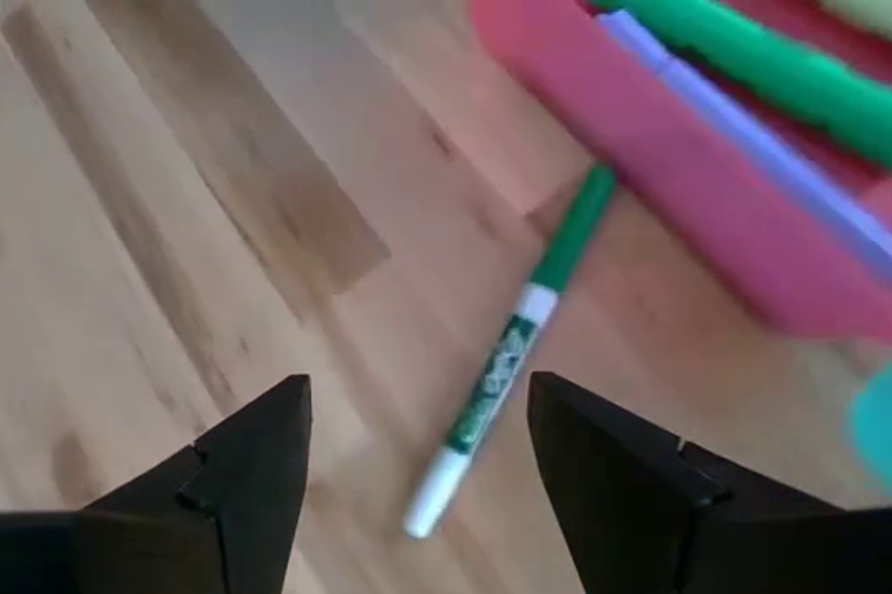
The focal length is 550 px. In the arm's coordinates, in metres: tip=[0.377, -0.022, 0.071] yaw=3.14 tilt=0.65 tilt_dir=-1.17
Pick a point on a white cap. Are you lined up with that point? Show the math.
White cap: at (452, 462)
Spot straight below the gripper: (474, 406)
Gap right in the image ≈ -0.008 m
Gap up in the image ≈ -0.018 m
Image right, in the arm's axes = (cos(yaw), sin(yaw)) = (cos(3.14), sin(3.14)) = (-1.000, 0.002)
Image up, in the arm's axes = (-sin(yaw), cos(yaw)) = (-0.002, -1.000)
Move = gap right × image right + gap up × image up = -0.008 × (-1.000, 0.002) + (-0.018) × (-0.002, -1.000) = (0.008, 0.018) m
Target = tip + move = (0.377, -0.022) + (0.008, 0.018) = (0.385, -0.004) m
Distance to move = √(0.008² + 0.018²) = 0.01970 m
Lined up (within 0.02 m)? 0.01970 < 0.02, so yes
